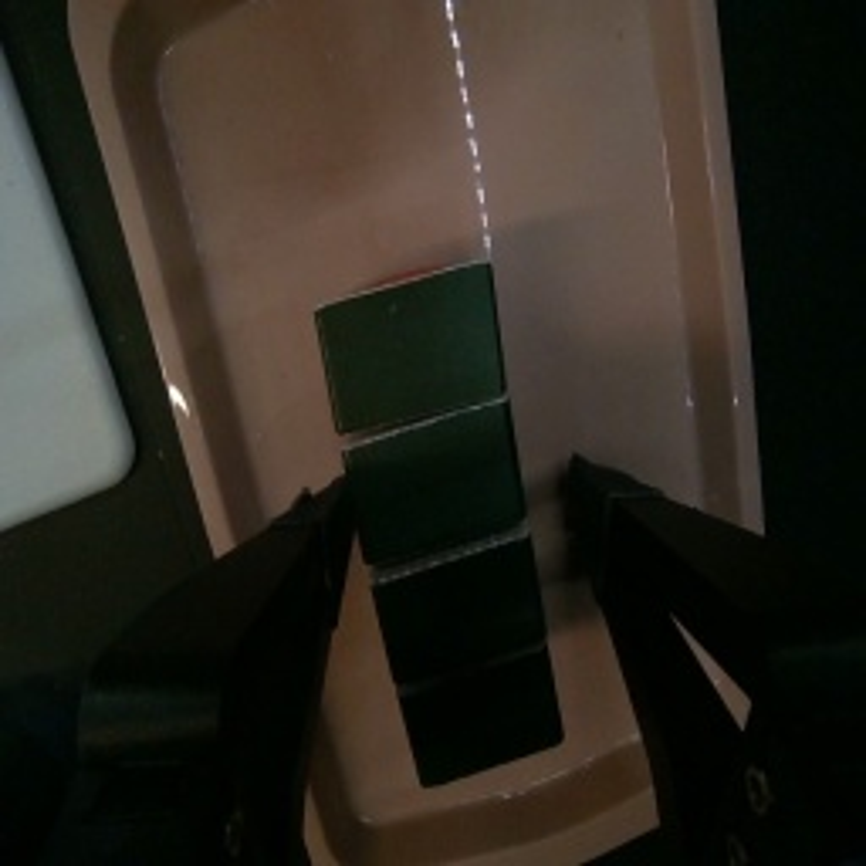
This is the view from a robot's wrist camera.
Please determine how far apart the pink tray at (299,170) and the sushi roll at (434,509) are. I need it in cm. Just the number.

7.6

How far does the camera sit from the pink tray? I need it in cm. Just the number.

13.9

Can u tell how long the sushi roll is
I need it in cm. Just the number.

3.6

